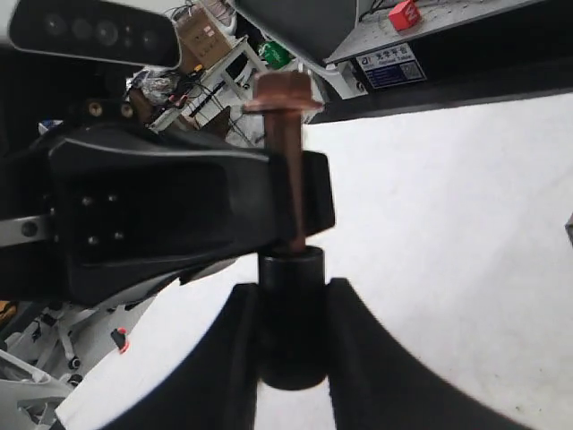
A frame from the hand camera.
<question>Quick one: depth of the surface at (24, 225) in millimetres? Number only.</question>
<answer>143</answer>
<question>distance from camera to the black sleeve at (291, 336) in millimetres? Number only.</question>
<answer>107</answer>
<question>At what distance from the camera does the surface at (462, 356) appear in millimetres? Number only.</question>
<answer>307</answer>
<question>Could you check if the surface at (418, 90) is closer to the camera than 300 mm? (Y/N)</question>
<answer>N</answer>
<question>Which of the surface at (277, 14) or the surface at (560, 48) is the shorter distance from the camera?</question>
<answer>surface at (560, 48)</answer>
